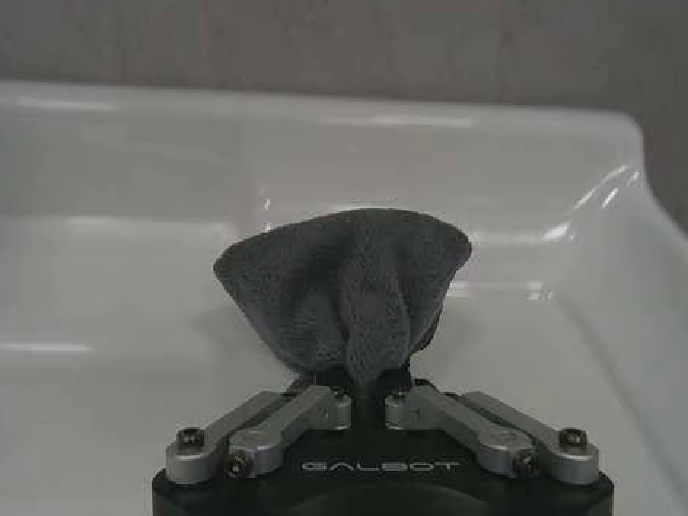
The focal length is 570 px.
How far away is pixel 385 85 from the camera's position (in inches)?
12.21

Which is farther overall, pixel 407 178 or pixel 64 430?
pixel 407 178

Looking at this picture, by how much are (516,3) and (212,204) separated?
0.19m

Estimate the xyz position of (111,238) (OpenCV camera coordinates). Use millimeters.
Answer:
(-123, -11, 297)

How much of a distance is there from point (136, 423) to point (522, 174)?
233 mm

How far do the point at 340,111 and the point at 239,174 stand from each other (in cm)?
6.3

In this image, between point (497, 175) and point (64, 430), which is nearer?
point (64, 430)

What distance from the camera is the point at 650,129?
351 millimetres

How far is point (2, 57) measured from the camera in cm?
27.7

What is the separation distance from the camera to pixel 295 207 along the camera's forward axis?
0.998 ft

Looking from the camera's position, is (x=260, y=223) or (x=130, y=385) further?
(x=260, y=223)

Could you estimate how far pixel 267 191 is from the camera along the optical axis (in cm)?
30.2

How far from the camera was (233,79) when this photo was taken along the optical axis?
0.30m

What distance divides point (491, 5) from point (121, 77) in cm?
19.5

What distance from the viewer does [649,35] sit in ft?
1.02

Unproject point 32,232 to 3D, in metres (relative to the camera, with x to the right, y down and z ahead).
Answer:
(-0.163, -0.013, 0.292)

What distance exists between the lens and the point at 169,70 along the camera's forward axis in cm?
29.0

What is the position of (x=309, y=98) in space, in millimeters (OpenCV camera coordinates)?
(-18, -84, 298)

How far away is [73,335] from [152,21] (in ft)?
0.51

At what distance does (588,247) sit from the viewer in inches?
12.19

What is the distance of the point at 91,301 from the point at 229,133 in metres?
0.11
